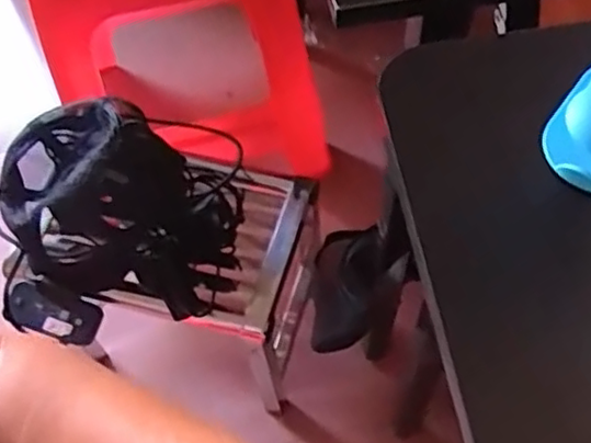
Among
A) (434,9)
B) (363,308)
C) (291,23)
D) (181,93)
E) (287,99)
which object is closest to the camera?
(434,9)

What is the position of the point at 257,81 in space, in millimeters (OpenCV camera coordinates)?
(-76, -277, 1436)

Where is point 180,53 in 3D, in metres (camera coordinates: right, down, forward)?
(-0.215, -0.315, 1.362)

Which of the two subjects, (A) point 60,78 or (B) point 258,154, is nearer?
(A) point 60,78

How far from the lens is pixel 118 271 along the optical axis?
800 millimetres

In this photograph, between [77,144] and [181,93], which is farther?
[181,93]

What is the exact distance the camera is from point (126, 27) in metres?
1.28

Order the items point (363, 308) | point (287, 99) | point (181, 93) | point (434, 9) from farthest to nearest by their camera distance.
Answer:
point (181, 93) > point (287, 99) > point (363, 308) > point (434, 9)

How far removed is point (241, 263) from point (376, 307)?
0.539 feet

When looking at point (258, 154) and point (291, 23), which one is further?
point (258, 154)

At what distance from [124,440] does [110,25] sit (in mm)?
1120

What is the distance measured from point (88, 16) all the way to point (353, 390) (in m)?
0.63

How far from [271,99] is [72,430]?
0.86 m

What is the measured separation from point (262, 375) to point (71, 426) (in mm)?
800

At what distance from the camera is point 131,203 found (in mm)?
890

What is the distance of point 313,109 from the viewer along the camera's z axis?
114.9cm

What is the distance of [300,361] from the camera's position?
3.518ft

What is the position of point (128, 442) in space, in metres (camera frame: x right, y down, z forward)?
(-0.064, 0.085, 0.279)

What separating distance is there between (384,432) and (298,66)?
1.810ft

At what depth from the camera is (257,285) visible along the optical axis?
2.722ft

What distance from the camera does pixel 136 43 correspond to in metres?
1.33

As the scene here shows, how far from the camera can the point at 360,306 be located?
31.28 inches

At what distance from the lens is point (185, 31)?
131.4cm
